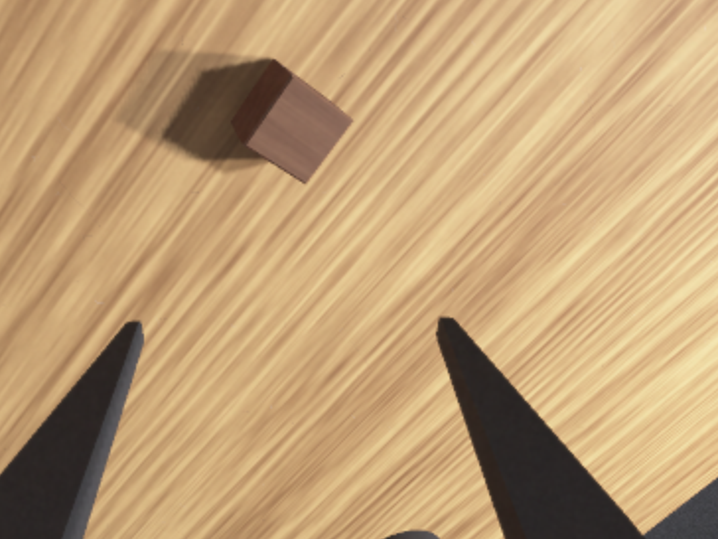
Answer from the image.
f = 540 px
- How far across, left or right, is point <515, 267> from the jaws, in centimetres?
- right 14 cm
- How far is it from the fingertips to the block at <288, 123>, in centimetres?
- 11 cm
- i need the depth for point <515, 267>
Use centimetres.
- 33 cm
